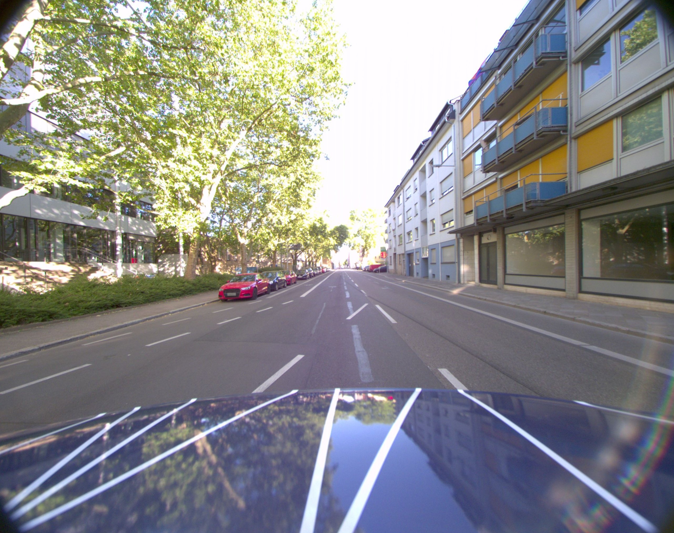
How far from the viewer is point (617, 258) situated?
12.6m

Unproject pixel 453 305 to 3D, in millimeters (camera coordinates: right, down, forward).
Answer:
(4838, 1630, 9881)

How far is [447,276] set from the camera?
19.7 m

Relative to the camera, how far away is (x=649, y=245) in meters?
12.6

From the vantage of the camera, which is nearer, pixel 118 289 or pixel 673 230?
pixel 118 289

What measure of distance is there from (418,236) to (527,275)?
15.6m

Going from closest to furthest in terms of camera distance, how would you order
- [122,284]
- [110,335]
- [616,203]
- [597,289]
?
[110,335] → [616,203] → [597,289] → [122,284]

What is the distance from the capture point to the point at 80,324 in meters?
7.72

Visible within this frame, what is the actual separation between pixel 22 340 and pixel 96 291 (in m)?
3.43

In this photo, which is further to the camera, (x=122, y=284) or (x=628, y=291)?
(x=122, y=284)

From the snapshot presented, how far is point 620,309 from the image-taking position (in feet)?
24.4

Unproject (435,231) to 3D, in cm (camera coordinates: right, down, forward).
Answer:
(965, -338, 2342)

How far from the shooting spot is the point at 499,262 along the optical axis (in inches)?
512

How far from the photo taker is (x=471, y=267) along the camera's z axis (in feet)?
55.1

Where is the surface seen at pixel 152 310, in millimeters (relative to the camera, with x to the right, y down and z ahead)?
(-7842, 1863, 10227)

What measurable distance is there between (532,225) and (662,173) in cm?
535

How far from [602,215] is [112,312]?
17.9m

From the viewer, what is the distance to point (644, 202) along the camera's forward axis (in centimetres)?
689

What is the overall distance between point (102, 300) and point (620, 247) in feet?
79.5

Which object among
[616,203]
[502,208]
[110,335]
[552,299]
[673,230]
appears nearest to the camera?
[110,335]

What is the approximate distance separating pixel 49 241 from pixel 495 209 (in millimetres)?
29666

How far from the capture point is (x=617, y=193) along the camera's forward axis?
6.82 meters

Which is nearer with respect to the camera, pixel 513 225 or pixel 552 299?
pixel 552 299
